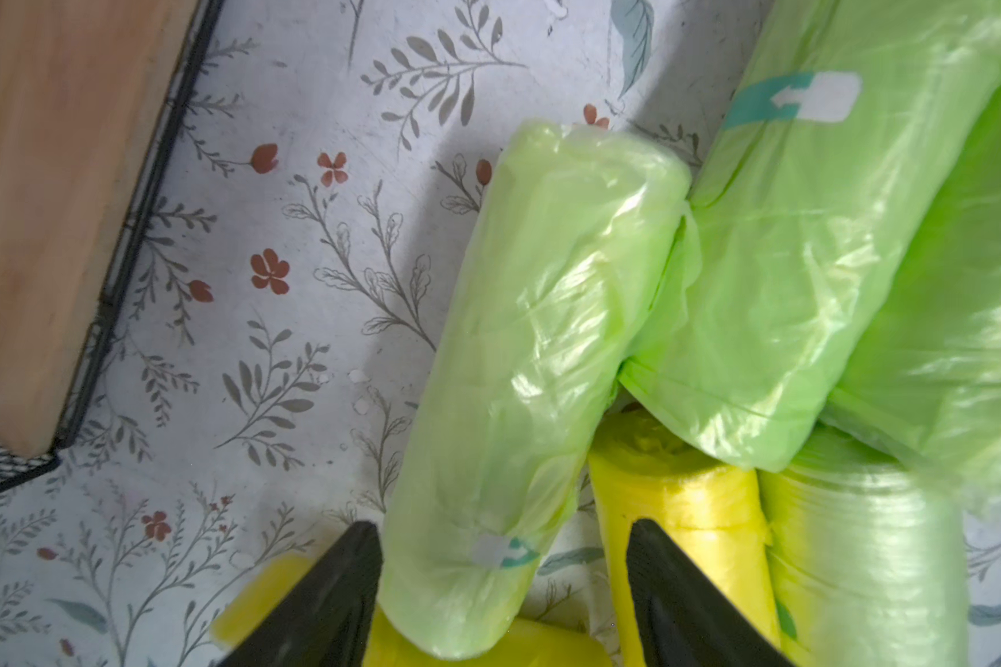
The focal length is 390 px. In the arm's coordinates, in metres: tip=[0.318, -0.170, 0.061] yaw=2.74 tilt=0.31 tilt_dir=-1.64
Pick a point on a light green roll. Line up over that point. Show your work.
Light green roll: pixel (526, 339)
Where the gripper would land: (516, 519)
Offset right in the image: about 0.002 m
Offset up in the image: about 0.046 m
Image right, in the arm's axes = (cos(yaw), sin(yaw)) = (cos(2.74), sin(2.74)) = (-0.920, 0.391)
Image up, in the arm's axes = (-sin(yaw), cos(yaw)) = (-0.391, -0.920)
Move = offset right * image right + offset up * image up = 0.002 * (-0.920, 0.391) + 0.046 * (-0.391, -0.920) = (-0.020, -0.042) m
Target = tip + move = (0.318, -0.170) + (-0.020, -0.042) = (0.298, -0.212) m
Distance to move = sqrt((-0.020)^2 + (-0.042)^2) = 0.047 m
Already lined up (within 0.02 m)? 0.047 >= 0.02, so no
